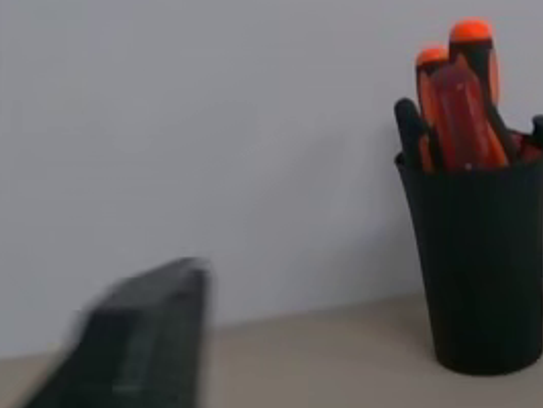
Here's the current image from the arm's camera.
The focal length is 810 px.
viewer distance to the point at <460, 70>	0.424 meters
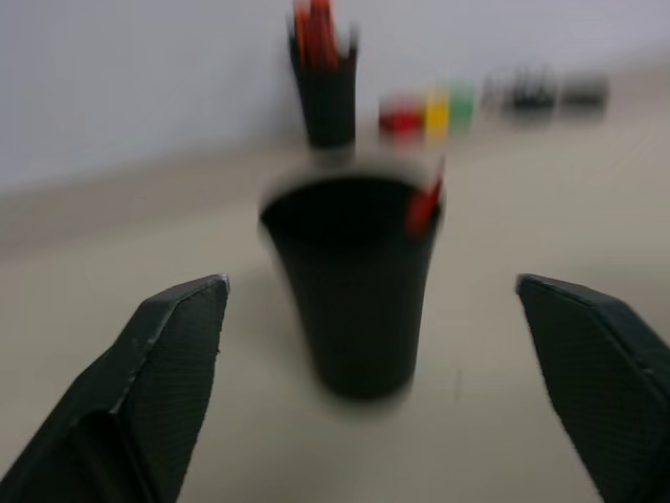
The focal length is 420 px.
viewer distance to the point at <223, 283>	0.101 meters
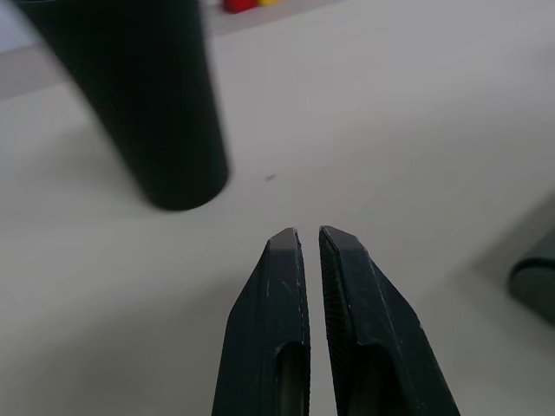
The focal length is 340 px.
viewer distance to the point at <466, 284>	0.145 meters
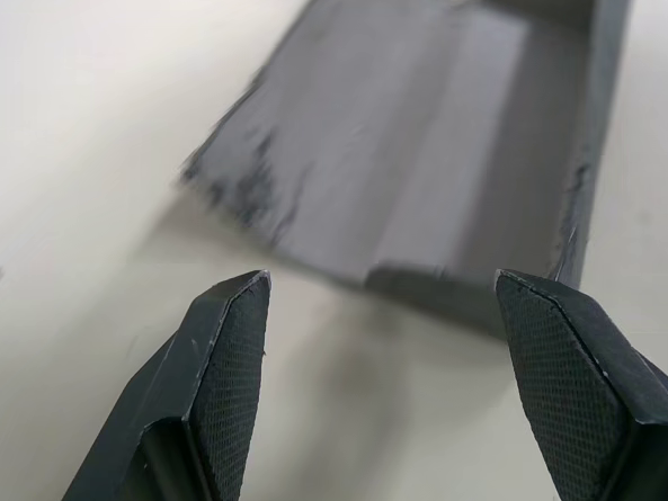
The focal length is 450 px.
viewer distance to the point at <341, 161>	0.160 meters
